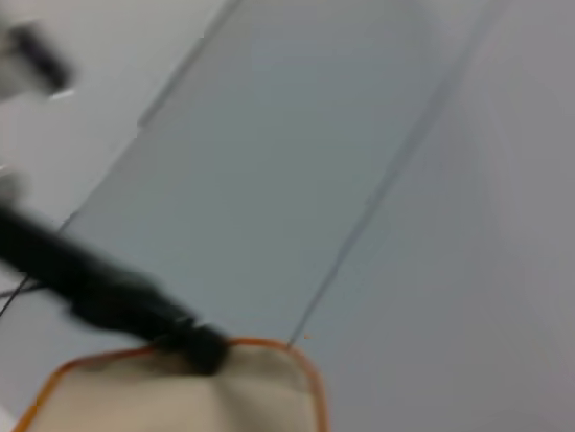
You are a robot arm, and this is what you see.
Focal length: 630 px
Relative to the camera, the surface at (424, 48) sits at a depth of 0.85 m.
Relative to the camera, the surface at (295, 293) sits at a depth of 0.71 m.
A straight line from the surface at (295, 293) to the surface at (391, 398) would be 0.16 m long.
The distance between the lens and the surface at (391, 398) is 0.62 m.
